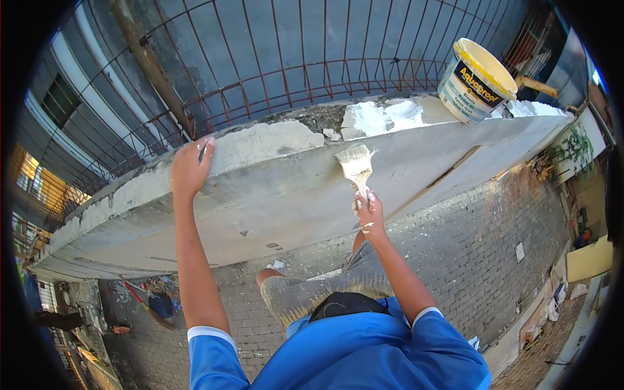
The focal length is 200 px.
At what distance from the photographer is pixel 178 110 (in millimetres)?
569

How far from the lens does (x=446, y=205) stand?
2174 millimetres

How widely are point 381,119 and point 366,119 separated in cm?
3.8

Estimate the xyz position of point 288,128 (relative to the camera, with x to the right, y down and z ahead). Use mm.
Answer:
(-58, -143, 408)

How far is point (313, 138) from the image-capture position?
40.8 cm

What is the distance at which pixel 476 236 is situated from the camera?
6.401 ft

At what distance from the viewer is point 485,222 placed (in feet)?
6.580

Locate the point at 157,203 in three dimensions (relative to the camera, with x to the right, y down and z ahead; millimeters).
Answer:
(-393, 20, 383)

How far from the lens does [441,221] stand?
2079 mm

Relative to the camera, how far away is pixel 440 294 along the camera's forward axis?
5.770 feet

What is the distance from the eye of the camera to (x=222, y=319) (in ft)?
0.868

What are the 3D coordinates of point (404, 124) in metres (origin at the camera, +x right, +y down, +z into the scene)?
(0.208, -0.167, 0.418)

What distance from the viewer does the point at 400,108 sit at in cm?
42.6
